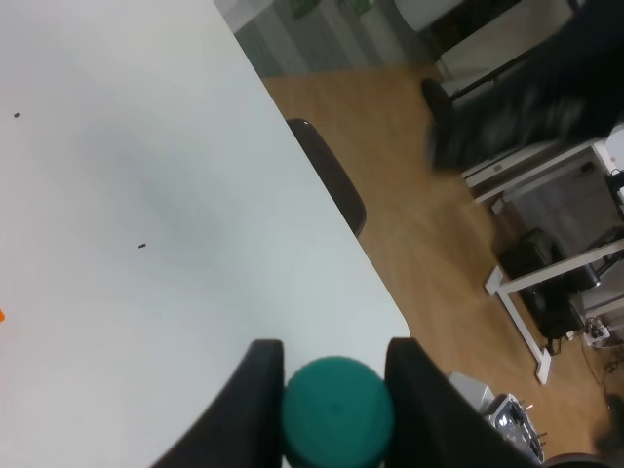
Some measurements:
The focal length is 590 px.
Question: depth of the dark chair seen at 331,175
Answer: 1.05 m.

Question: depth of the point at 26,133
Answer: 0.35 m.

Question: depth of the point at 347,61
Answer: 2.72 m.

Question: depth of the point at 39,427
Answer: 0.29 m.

